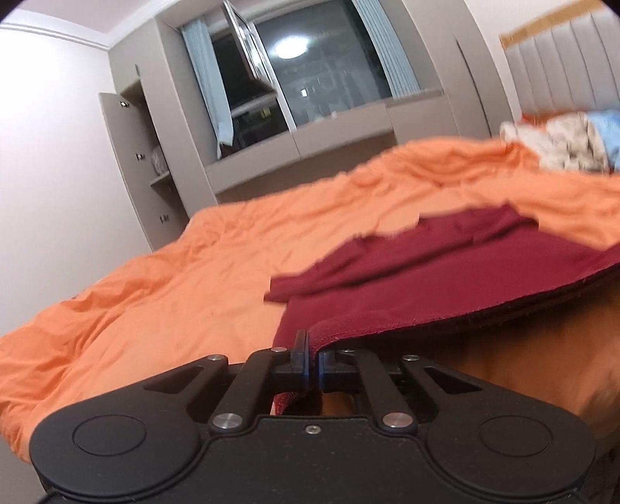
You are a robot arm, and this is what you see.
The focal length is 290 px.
> Nearer to camera: point [171, 124], or point [402, 180]? Tell me briefly.
Looks like point [402, 180].
> Tell me how far into the scene point [280, 176] sits, measured from the camera. Tell me briefly.
Approximately 2.12 m.
> Depth reading at point [225, 200]? Tell me briefly.
2.15 m from the camera.
> Give the depth of point [224, 152] relative to the camera. Answer in a sentence.
Its depth is about 2.10 m.
> From point [225, 200], how far is point [300, 161]? Tell me briefly.
Looks like 0.66 m.
